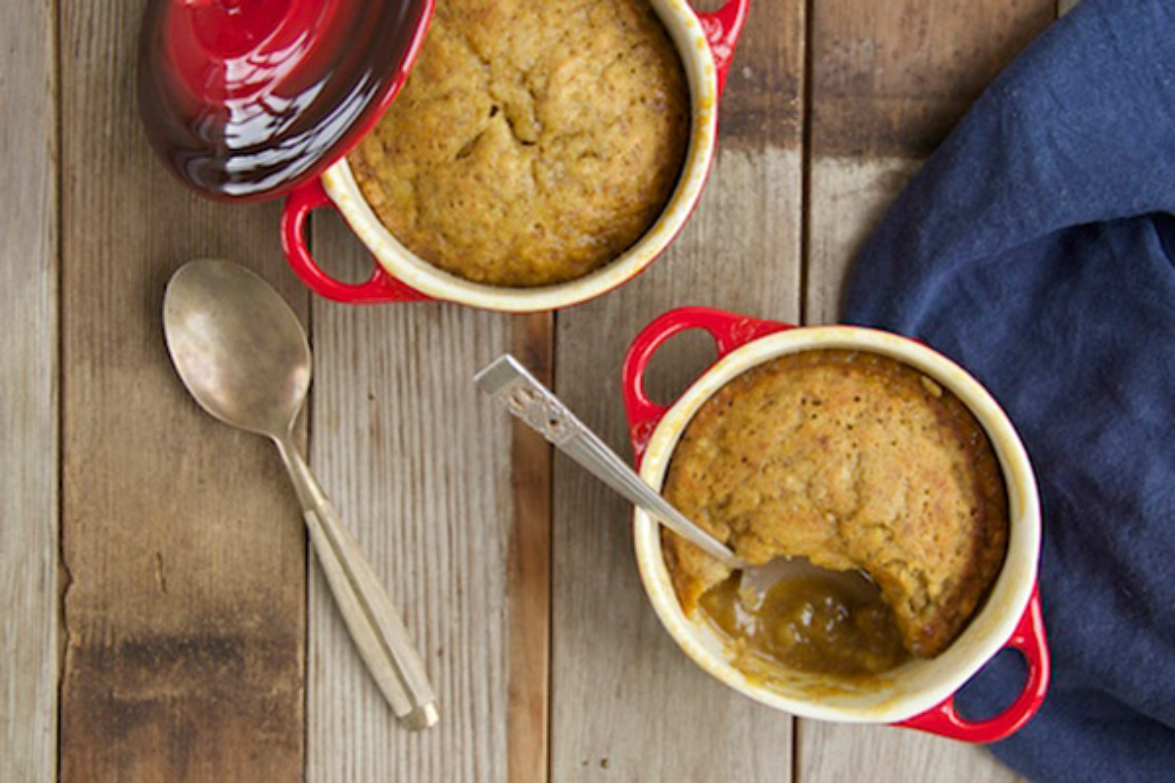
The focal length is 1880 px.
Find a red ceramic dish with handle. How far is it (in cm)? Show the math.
Pixel: (913, 676)
Edge pixels: (651, 323), (1023, 723)
Span in the image = √((1023 - 651)² + (723 - 323)²) = 546 px
Actual span ≈ 13.7 cm
Depth = focal length · actual span / span in the image = 1880 · 13.7 / 546 = 47.2 cm
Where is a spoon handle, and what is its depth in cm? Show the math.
Pixel: (363, 601)
Edge pixels: (281, 439), (425, 727)
Span in the image = √((425 - 281)² + (727 - 439)²) = 322 px
Actual span ≈ 8.8 cm
Depth = focal length · actual span / span in the image = 1880 · 8.8 / 322 = 51.4 cm
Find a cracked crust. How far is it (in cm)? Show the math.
Pixel: (845, 484)
Edge pixels: (684, 433), (1005, 539)
Span in the image = √((1005 - 684)² + (539 - 433)²) = 338 px
Actual span ≈ 8.5 cm
Depth = focal length · actual span / span in the image = 1880 · 8.5 / 338 = 47.3 cm
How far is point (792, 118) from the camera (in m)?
0.511
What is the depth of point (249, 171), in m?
0.451
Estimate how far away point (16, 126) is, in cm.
51.6
